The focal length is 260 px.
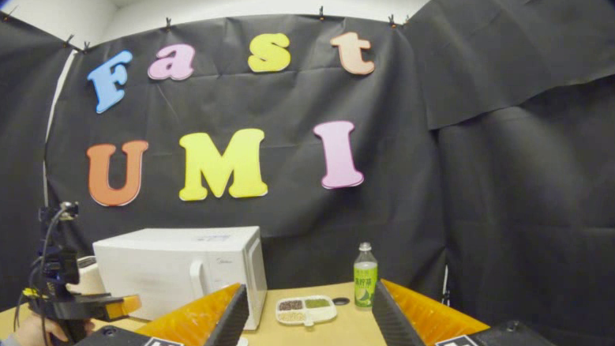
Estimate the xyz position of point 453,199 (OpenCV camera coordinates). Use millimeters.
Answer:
(572, 110, 866)

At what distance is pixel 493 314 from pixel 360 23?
5.278ft

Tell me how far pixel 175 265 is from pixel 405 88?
1.17 metres

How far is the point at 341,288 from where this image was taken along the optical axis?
77.7 centimetres

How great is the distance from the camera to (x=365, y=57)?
1.09 meters

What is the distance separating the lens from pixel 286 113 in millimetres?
1019

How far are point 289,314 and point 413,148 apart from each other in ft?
2.79

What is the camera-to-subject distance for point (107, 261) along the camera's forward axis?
1.497ft

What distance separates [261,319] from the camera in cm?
55.9

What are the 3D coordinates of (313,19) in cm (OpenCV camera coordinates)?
(3.9, -92.6, 111.0)

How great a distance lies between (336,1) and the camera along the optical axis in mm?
1561

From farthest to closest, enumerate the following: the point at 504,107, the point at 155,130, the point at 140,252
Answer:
the point at 155,130, the point at 504,107, the point at 140,252

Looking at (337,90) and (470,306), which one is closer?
(470,306)

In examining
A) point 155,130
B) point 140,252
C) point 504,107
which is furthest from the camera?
point 155,130

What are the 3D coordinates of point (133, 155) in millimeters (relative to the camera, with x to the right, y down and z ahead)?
(-732, -96, 885)

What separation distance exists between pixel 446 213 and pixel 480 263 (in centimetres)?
29.2

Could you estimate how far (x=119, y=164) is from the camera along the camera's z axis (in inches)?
33.69

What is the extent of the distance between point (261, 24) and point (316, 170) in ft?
2.92

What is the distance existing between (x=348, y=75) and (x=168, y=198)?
987 mm

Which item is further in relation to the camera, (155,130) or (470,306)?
(155,130)

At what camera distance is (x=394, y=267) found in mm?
938

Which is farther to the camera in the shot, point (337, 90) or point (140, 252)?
point (337, 90)

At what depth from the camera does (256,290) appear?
0.58 metres
